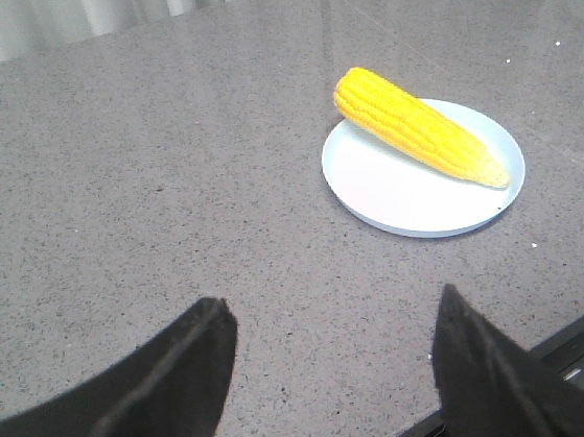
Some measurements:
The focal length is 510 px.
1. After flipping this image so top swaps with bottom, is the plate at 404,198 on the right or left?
right
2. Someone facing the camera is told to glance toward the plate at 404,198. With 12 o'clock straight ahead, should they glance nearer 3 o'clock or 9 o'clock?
9 o'clock
